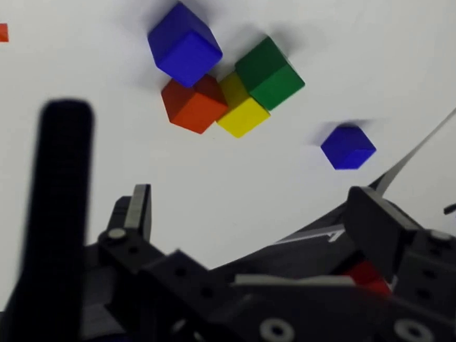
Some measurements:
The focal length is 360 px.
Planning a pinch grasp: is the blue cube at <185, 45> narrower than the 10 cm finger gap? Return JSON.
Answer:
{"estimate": true}
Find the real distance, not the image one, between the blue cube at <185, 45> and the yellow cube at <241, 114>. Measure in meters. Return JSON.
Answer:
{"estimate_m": 0.125}
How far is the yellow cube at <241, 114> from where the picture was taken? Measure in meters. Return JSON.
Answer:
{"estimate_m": 0.415}
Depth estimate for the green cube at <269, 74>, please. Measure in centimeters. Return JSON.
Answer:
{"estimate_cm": 38.2}
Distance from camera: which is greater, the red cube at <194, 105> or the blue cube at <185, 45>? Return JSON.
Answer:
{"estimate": "red cube"}
